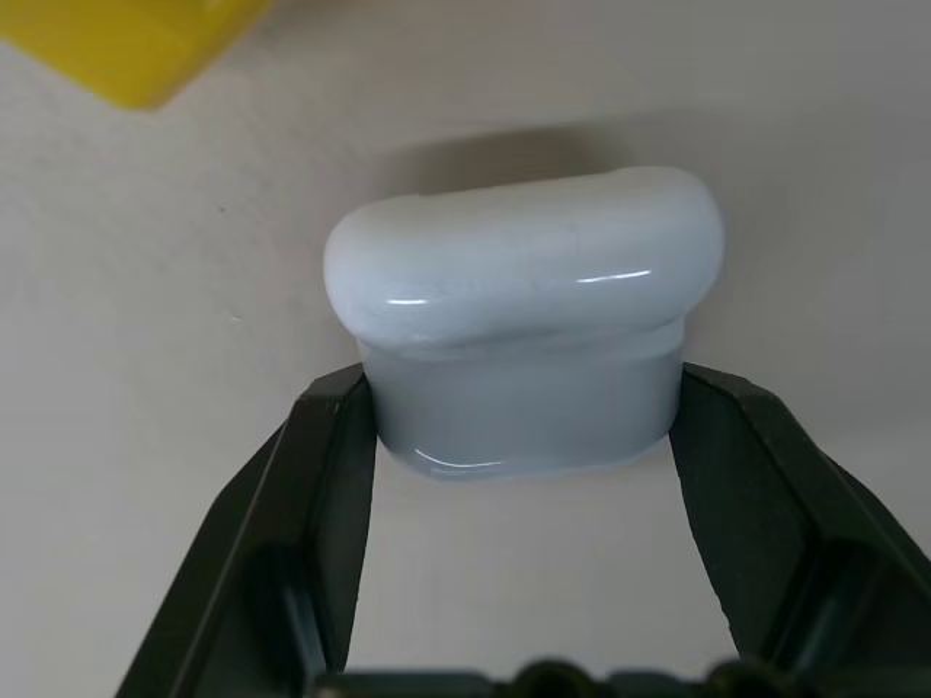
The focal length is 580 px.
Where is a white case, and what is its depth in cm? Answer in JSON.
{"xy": [522, 306], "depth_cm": 7.1}
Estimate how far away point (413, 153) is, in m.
0.087
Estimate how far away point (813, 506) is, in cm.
6.3
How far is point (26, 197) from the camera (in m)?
0.088
